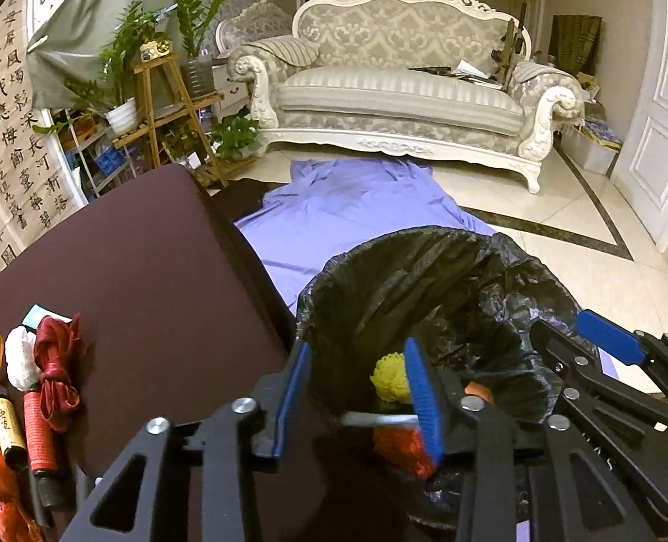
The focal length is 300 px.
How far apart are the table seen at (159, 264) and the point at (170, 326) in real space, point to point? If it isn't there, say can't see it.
0.06 m
